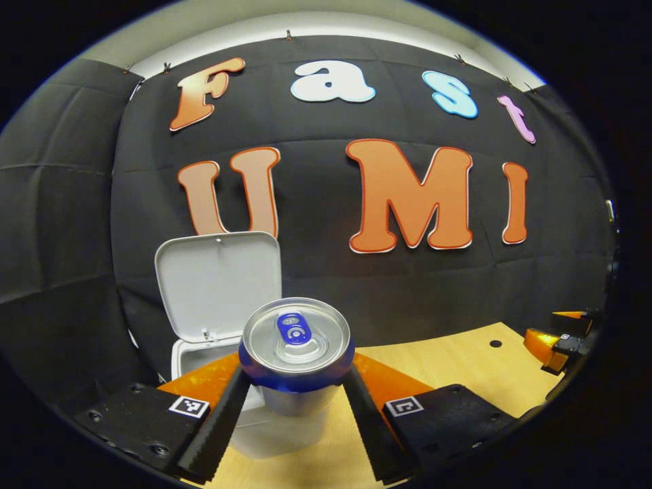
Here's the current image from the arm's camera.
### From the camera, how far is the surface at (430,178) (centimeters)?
48.8 centimeters

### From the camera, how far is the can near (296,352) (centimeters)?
9.0 centimeters

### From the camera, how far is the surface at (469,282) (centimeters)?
56.7 centimeters

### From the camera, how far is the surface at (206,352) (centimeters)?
30.3 centimeters

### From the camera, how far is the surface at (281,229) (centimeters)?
56.5 centimeters

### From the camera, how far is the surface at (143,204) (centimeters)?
51.1 centimeters

